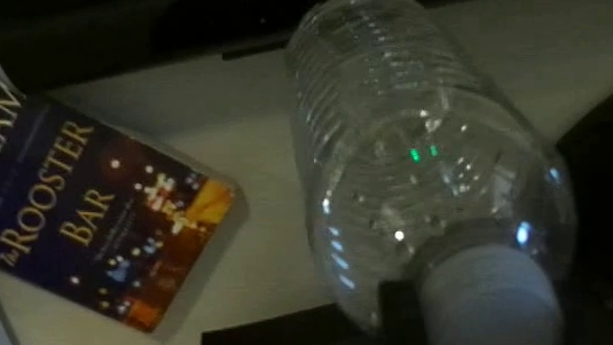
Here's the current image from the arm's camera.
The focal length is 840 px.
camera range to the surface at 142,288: 47.9 cm
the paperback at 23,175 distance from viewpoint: 44.5 cm
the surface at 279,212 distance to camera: 49.3 cm
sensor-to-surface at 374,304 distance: 17.6 cm
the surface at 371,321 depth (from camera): 17.7 cm
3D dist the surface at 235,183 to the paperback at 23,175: 11.3 cm
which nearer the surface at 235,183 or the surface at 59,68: The surface at 59,68
